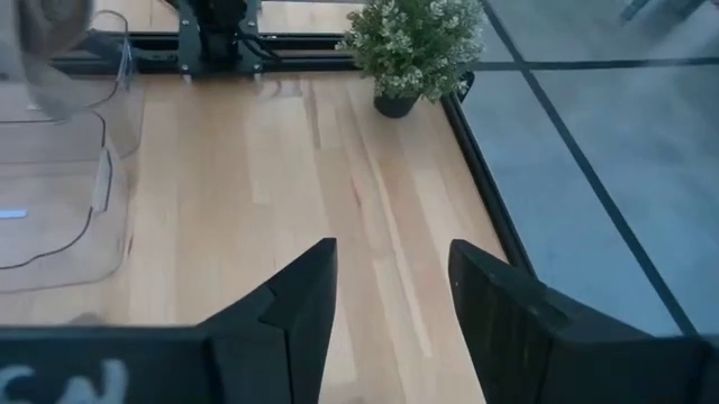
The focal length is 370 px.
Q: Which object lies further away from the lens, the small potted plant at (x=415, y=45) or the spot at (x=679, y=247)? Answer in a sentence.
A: In this photo, of the small potted plant at (x=415, y=45) and the spot at (x=679, y=247), the more distant one is the spot at (x=679, y=247).
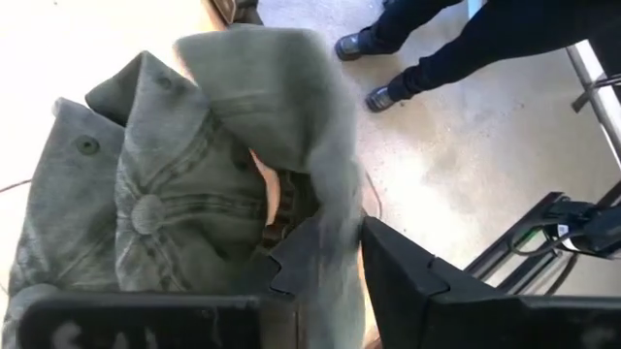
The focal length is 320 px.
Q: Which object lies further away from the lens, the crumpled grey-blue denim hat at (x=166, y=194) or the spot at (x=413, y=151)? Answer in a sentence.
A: In this photo, of the crumpled grey-blue denim hat at (x=166, y=194) and the spot at (x=413, y=151), the more distant one is the spot at (x=413, y=151).
